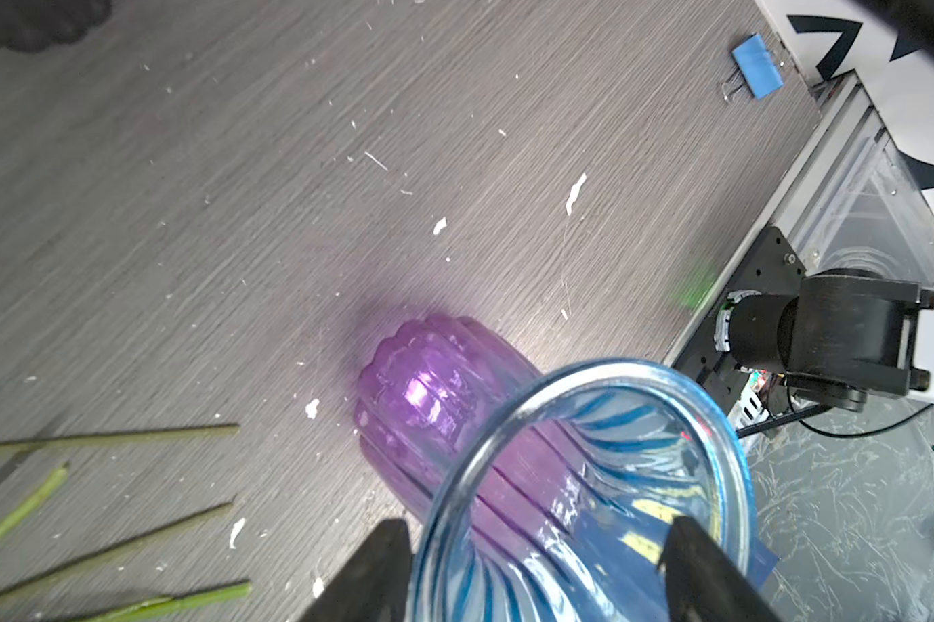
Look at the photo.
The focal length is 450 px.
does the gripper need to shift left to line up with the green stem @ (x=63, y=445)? yes
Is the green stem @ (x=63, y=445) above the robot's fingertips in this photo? yes
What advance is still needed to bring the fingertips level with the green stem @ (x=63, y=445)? 11.3 centimetres
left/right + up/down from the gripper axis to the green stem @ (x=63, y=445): 24.2 centimetres to the left / 8.5 centimetres down
